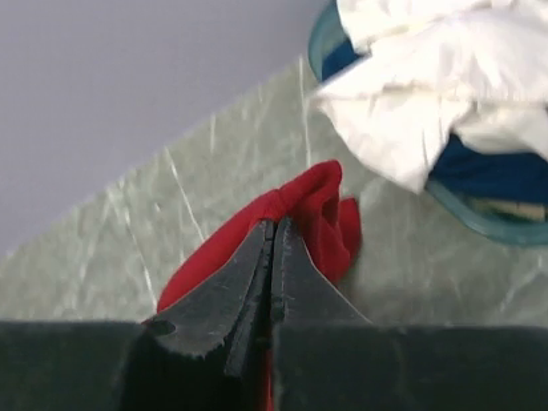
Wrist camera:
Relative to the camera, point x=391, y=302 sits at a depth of 53.1 cm.
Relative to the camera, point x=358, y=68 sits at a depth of 50.4 cm.
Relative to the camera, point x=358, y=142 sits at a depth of 50.8 cm.
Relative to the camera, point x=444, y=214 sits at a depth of 52.8 cm.
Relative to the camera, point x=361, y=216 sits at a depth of 57.9 cm.
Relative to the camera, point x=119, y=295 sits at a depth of 73.6 cm.
